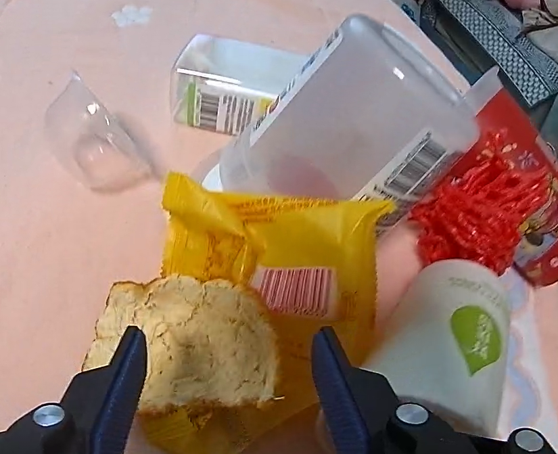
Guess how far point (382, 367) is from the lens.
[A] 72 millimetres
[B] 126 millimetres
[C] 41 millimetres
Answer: B
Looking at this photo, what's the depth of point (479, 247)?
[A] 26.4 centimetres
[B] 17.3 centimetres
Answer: B
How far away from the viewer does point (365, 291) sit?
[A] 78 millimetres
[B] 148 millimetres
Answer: B
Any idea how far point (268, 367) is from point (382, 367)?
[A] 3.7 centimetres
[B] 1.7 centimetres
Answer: A
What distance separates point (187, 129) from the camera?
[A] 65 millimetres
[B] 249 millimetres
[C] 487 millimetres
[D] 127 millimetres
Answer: B
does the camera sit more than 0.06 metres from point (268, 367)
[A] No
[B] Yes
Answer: B
